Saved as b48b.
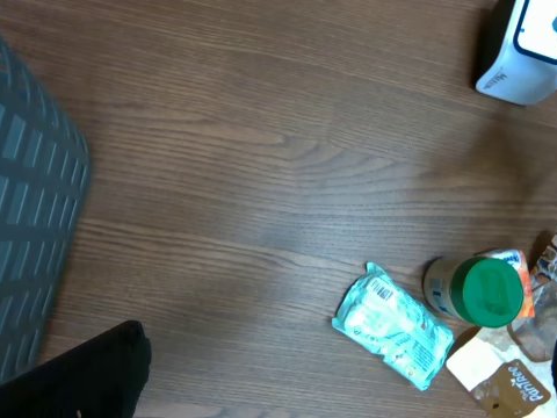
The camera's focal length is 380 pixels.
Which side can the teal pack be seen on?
right
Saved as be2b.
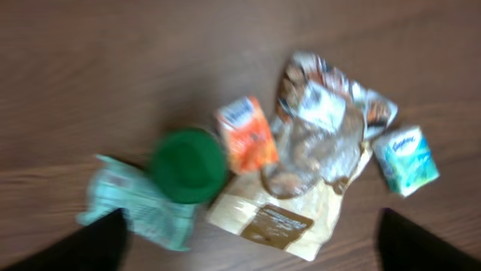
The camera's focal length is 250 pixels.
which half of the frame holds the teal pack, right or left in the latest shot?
right
